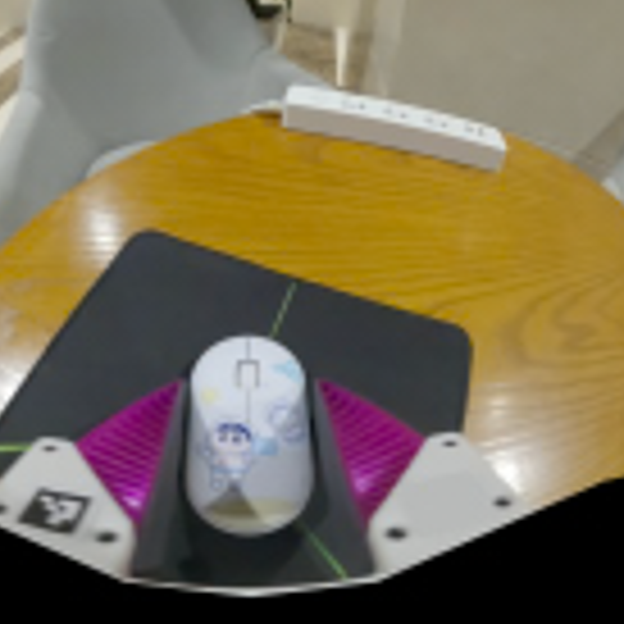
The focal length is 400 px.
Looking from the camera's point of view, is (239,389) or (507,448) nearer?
(239,389)

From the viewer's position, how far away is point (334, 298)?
25.8cm

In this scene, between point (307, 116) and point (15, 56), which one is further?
point (15, 56)

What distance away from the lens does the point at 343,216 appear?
0.998 feet

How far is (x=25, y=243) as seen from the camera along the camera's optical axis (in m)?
0.243

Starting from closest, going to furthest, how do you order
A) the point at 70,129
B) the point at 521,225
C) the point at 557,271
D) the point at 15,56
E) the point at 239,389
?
the point at 239,389 → the point at 557,271 → the point at 521,225 → the point at 70,129 → the point at 15,56

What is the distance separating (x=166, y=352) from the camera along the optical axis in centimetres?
22.0

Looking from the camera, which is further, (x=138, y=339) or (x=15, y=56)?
(x=15, y=56)

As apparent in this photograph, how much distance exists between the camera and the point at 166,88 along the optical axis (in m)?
0.762

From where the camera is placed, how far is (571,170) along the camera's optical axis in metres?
0.415

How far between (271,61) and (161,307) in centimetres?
75.9

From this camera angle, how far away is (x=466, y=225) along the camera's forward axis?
0.318 meters

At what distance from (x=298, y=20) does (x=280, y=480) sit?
3.641 metres

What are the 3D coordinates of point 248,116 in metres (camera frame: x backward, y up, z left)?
(-0.371, 0.200, 0.062)

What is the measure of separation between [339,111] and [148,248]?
224 mm

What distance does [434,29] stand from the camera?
2.081ft

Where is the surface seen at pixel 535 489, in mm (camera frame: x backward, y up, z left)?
(-200, -119, -144)

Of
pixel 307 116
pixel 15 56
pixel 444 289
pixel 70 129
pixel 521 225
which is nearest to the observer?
pixel 444 289

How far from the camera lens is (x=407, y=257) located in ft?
0.949

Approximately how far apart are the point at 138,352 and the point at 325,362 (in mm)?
108

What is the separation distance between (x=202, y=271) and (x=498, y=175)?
1.037ft

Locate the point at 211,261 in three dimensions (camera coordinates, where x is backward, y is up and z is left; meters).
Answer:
(-0.260, 0.033, 0.067)

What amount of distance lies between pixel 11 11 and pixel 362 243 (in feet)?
15.586
